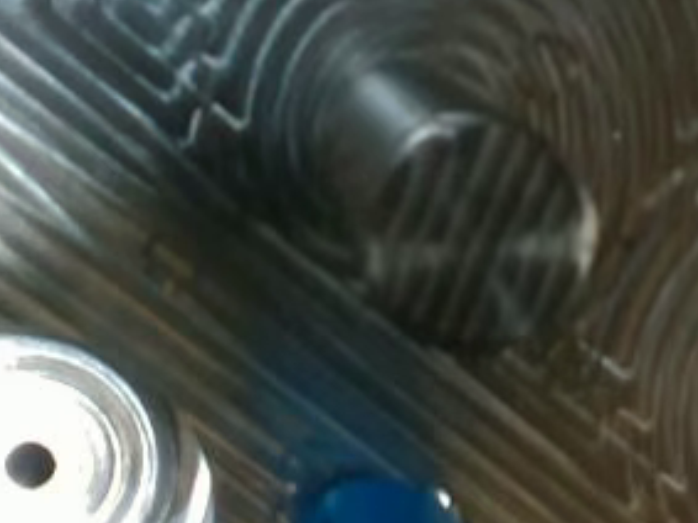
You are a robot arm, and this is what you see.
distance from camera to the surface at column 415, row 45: 14 centimeters
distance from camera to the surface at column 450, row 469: 16 centimeters
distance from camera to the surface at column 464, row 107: 15 centimeters
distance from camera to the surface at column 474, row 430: 15 centimeters
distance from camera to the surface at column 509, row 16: 15 centimeters
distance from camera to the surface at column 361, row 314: 15 centimeters
